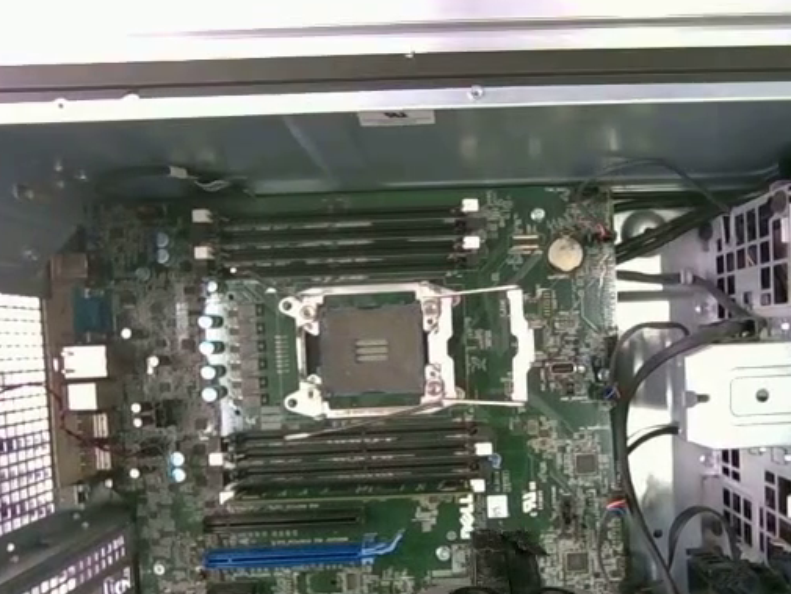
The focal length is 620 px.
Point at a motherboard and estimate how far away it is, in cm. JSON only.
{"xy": [361, 409], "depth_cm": 35.6}
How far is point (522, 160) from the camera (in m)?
0.308
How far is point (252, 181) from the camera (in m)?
0.326
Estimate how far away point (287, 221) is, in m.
0.350
